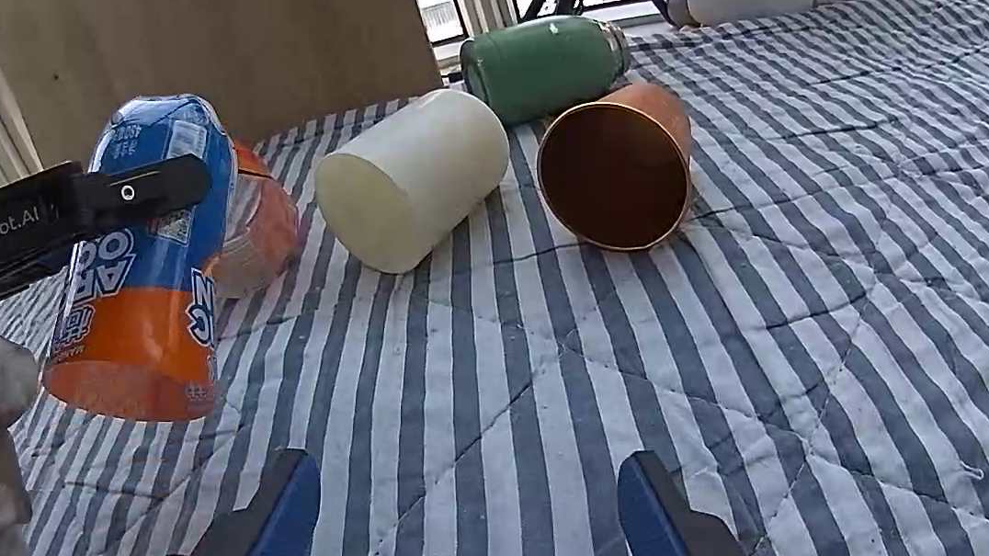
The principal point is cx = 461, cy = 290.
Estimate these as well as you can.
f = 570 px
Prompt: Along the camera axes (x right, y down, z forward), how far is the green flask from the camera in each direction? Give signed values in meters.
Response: [0.055, -0.176, 0.377]

